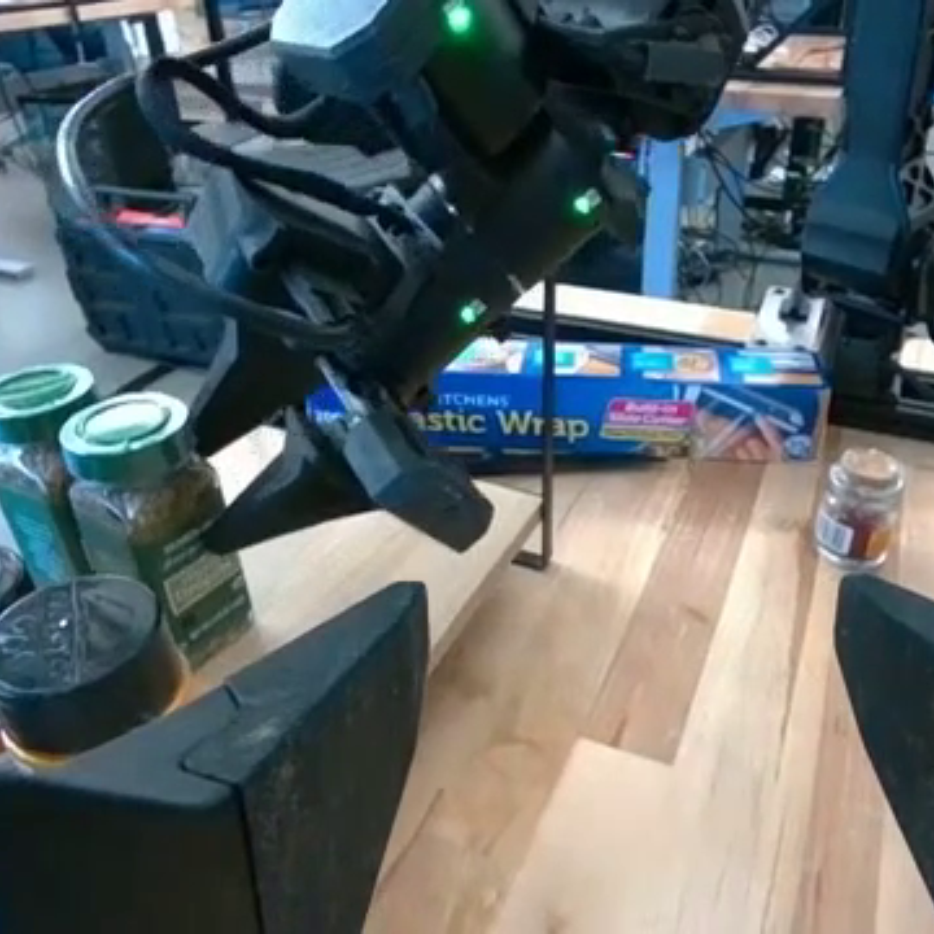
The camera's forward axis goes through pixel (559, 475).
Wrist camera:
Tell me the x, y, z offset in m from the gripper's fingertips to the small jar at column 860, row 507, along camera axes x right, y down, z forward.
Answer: (0.154, 0.000, 0.348)
